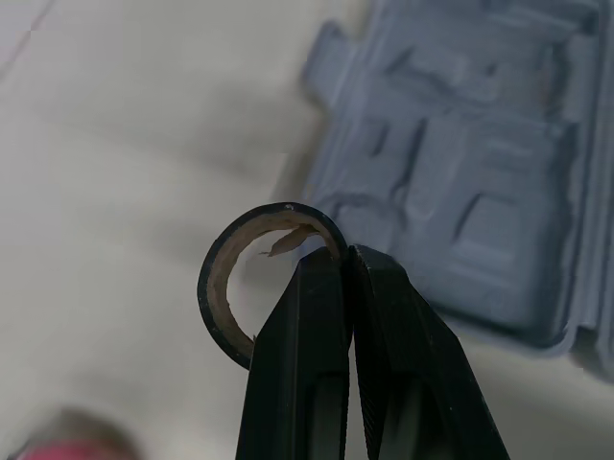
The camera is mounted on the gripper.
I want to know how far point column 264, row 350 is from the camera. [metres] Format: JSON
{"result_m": 0.063}
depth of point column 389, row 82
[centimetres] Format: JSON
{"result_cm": 18.9}
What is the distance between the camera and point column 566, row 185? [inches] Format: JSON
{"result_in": 6.7}
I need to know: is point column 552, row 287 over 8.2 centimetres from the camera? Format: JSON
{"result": true}
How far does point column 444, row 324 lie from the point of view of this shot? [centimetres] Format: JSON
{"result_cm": 6.6}
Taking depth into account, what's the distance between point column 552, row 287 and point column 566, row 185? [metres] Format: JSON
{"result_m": 0.049}
